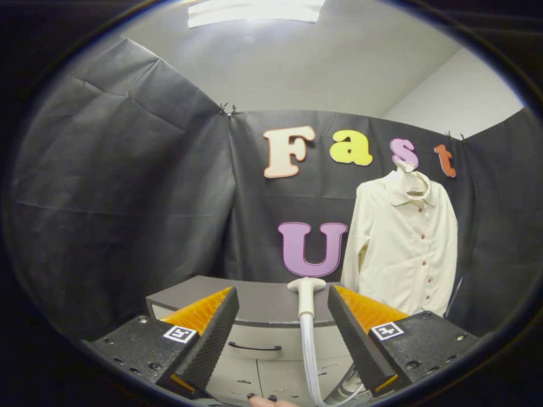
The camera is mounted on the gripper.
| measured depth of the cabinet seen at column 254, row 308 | 349 millimeters |
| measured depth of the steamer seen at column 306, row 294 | 354 millimeters |
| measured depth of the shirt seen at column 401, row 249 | 427 millimeters |
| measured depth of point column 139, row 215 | 483 millimeters |
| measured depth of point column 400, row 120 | 1871 millimeters |
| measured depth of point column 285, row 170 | 881 millimeters |
